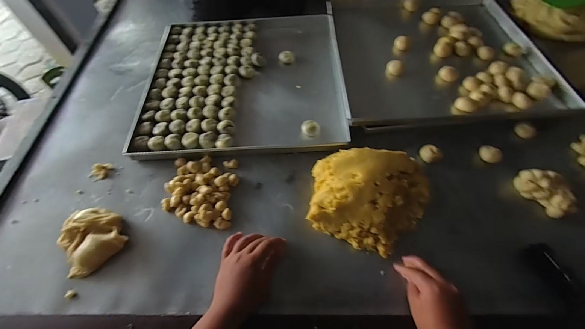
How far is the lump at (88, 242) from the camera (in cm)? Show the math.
Opposite edges: (56, 242), (123, 221)
Actual span ≈ 13.5 cm
Span in pixels = √((123 - 56)² + (242 - 221)²) = 70 px
Focal length ≈ 280 px
Depth = focal length × actual span / span in pixels = 280 × 13.5 / 70 = 54.0 cm
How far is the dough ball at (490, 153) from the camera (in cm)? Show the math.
Opposite edges: (478, 154), (502, 154)
Actual span ≈ 5.2 cm
Span in pixels = 502 - 478 = 24 px
Depth = focal length × actual span / span in pixels = 280 × 5.2 / 24 = 60.7 cm
